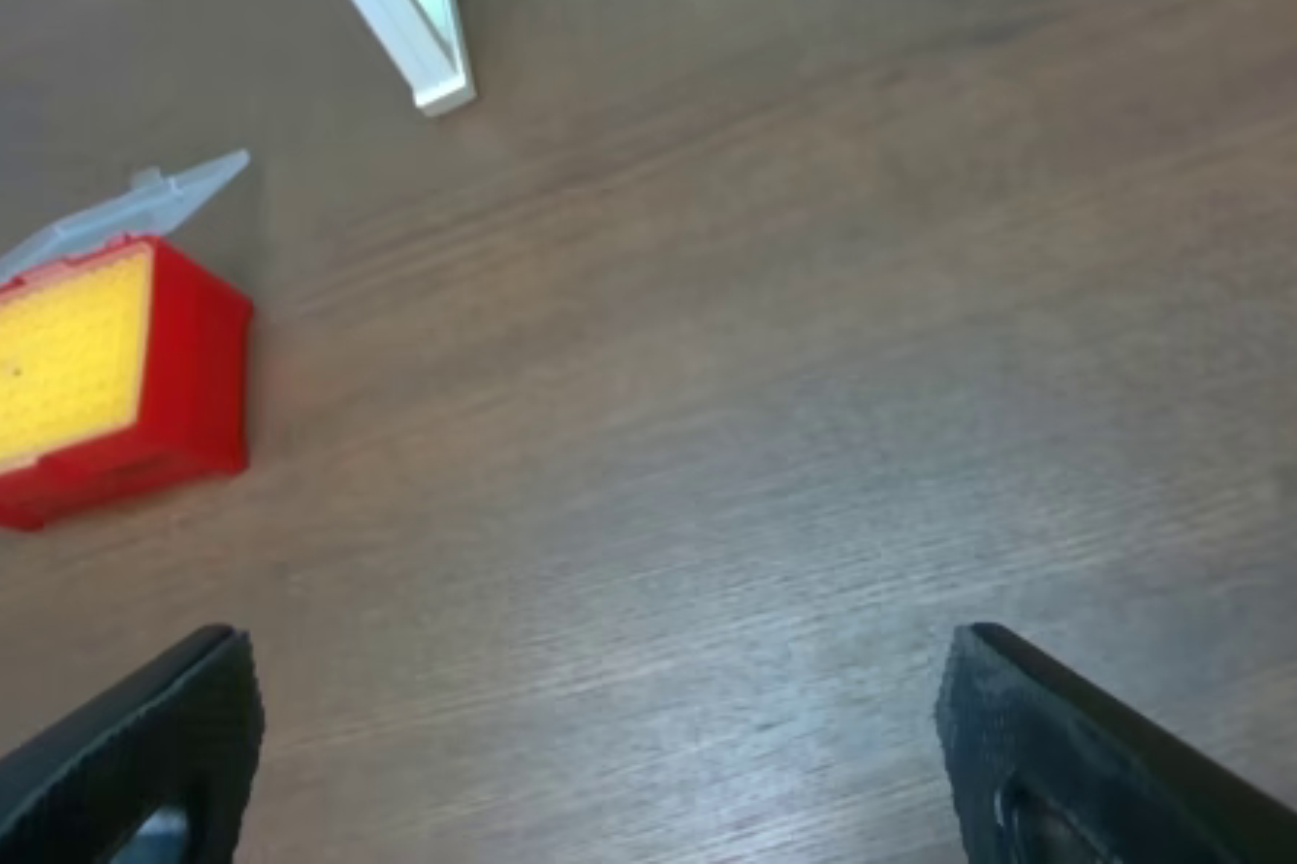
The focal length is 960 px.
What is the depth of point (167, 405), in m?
0.354
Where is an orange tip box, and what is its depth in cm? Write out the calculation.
Pixel: (82, 365)
Endpoints: (35, 268), (100, 501)
Size in the image = √((100 - 35)² + (501 - 268)²) = 242 px
Actual size ≈ 9.9 cm
Depth = focal length × actual size / size in the image = 960 × 9.9 / 242 = 39.3 cm
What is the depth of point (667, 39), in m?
0.398
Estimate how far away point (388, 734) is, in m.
0.322
